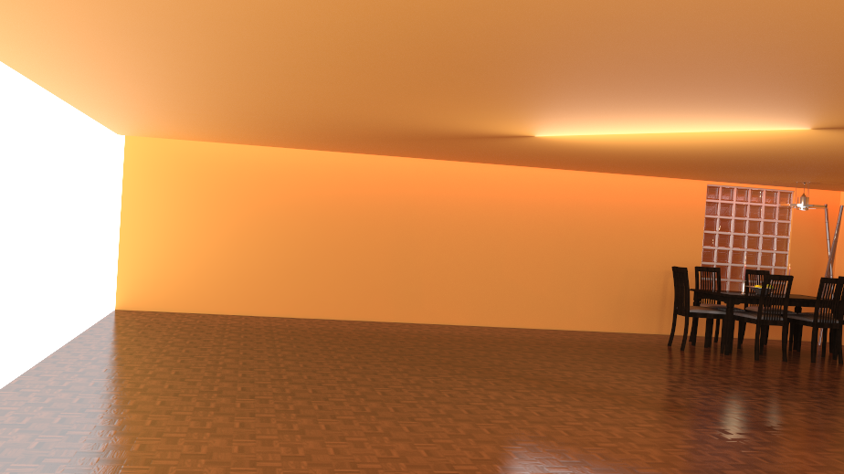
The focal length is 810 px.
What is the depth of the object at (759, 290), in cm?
805.3
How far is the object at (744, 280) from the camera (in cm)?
792.9
